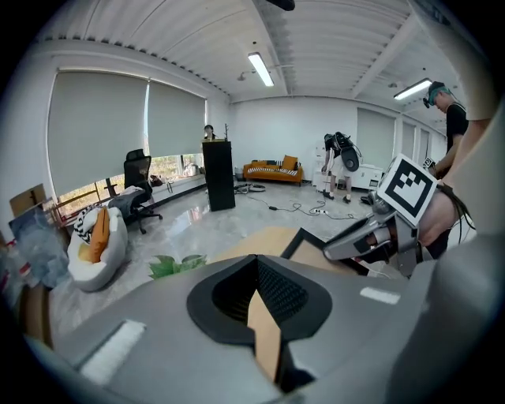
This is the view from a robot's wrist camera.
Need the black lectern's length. roughly 1.03 meters
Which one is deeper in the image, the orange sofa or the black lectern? the orange sofa
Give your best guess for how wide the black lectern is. roughly 0.39 meters
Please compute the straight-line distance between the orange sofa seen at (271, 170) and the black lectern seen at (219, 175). roughly 1.99 meters
